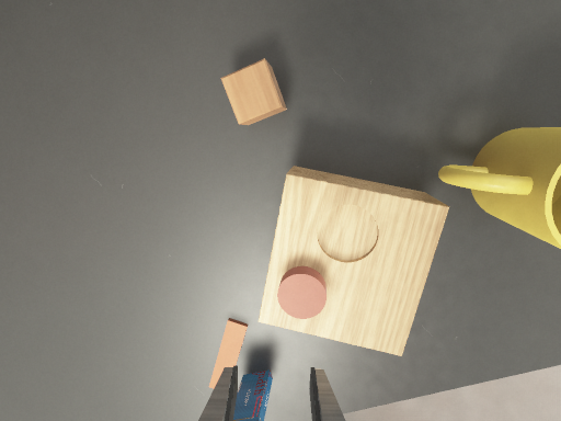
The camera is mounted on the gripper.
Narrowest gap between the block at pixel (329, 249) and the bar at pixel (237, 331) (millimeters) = 41
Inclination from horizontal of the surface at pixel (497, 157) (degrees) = 90
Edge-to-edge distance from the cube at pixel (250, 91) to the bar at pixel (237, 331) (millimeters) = 170
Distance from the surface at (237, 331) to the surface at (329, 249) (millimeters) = 132
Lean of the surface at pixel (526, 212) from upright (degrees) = 0
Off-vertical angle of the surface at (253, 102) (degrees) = 90
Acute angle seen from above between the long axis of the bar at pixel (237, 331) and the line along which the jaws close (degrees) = 75
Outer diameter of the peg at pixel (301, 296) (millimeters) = 32
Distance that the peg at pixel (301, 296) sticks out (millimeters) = 13
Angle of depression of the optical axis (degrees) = 75
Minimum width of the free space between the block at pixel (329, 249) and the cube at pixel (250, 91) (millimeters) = 42
